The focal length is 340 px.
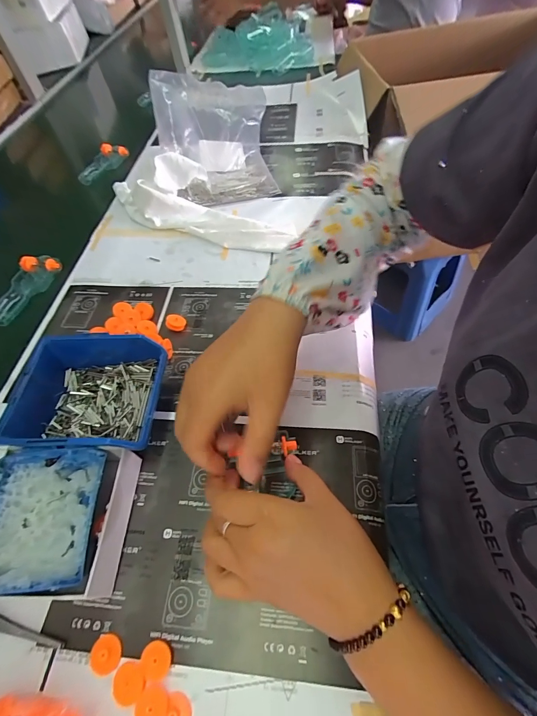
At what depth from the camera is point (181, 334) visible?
0.405m

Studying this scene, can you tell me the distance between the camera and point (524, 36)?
0.836 m

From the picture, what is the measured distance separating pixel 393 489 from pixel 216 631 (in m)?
0.259

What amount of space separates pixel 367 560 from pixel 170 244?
470 mm

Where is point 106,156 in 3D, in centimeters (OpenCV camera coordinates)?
(-33.2, -41.1, 68.6)

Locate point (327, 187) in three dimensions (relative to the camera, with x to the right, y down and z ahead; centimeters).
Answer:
(9.7, -28.1, 55.3)

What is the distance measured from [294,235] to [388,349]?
0.866 m

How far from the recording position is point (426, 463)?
0.871 ft

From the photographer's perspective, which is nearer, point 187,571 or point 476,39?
point 187,571

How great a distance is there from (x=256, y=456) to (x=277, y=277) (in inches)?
5.33

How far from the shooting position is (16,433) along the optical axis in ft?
0.969

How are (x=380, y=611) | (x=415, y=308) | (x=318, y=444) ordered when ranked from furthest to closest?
(x=415, y=308) → (x=318, y=444) → (x=380, y=611)

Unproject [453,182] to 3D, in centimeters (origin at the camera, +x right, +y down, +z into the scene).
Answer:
(13.0, -12.4, 23.6)

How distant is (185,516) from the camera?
0.291m

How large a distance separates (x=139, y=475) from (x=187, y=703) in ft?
0.536

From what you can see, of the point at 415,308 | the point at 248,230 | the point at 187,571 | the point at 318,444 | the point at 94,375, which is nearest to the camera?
the point at 187,571

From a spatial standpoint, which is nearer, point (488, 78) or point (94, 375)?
point (94, 375)

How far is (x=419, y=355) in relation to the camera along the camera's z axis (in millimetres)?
1207

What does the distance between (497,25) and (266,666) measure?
132.1cm

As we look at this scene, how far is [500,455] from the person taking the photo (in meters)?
0.183

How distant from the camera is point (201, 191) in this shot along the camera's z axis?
55.2cm

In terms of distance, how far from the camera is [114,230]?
52.6 centimetres

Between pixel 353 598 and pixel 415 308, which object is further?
pixel 415 308
